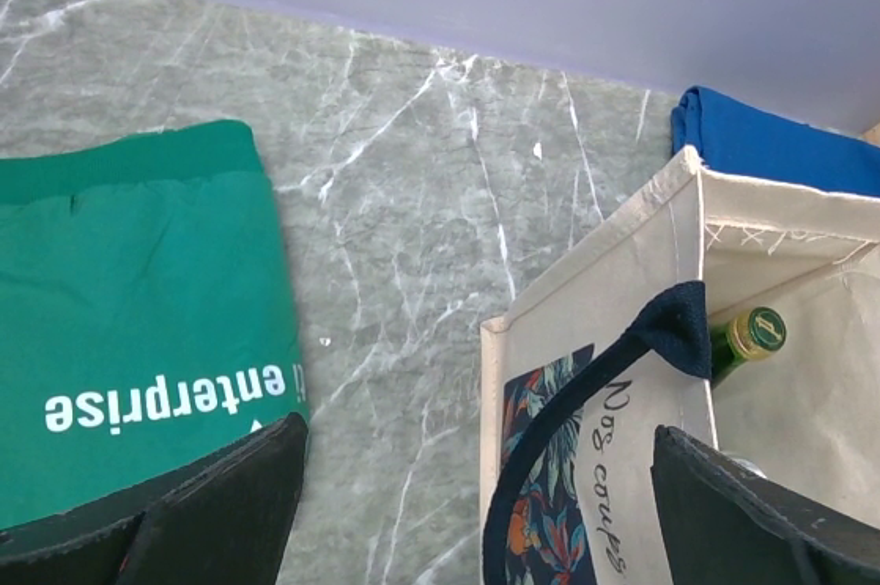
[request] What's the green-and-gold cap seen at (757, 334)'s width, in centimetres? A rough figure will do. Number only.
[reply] 3
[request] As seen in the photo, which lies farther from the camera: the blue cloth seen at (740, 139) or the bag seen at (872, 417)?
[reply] blue cloth
